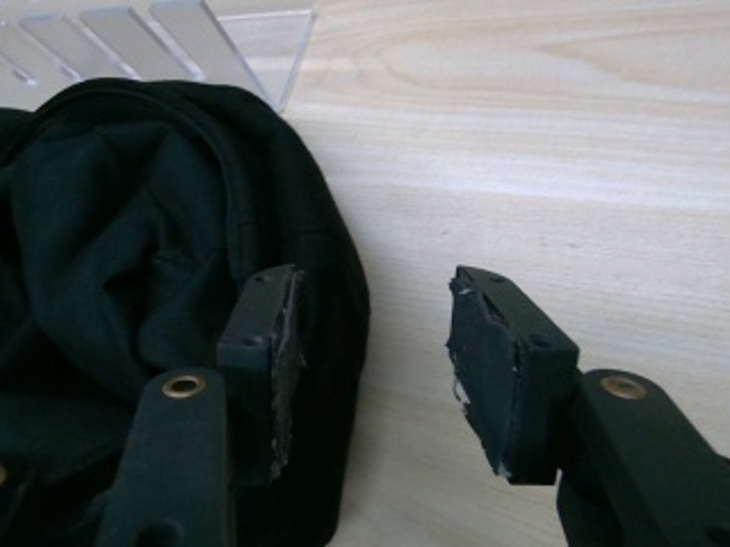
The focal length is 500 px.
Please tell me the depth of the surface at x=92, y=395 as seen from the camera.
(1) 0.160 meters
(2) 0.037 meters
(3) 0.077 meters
1
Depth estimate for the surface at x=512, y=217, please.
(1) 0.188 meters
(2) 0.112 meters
1
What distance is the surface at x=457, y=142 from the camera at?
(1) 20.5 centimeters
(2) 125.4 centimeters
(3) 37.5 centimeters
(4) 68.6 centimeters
1
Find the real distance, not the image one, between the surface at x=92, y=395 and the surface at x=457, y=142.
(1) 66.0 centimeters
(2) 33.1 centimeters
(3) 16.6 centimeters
3
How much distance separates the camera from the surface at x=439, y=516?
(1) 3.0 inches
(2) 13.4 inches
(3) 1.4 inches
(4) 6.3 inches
4
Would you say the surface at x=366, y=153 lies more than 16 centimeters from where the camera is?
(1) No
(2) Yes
2
